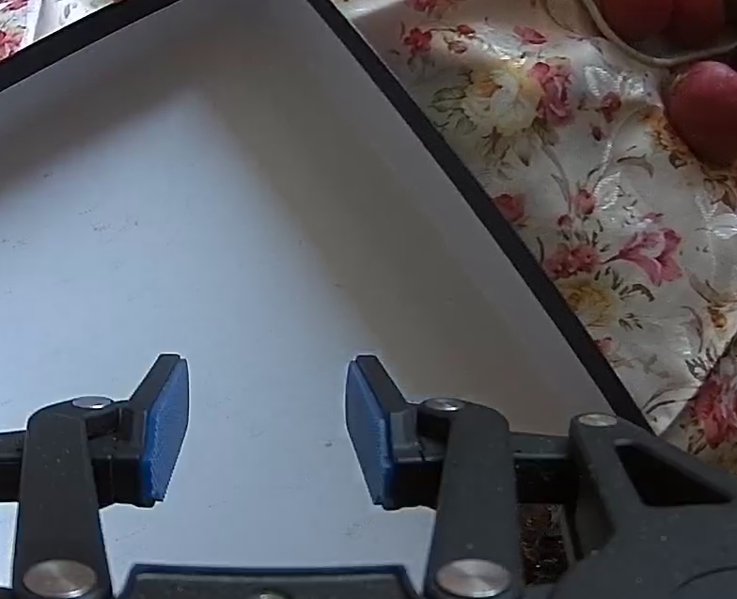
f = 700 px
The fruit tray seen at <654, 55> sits 27.5 centimeters from the camera.
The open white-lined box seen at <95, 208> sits 24.3 centimeters from the camera.
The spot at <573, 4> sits 27.8 centimeters from the camera.
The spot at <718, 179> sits 26.5 centimeters from the camera.
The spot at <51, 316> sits 23.1 centimeters from the camera.
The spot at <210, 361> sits 23.8 centimeters from the camera.
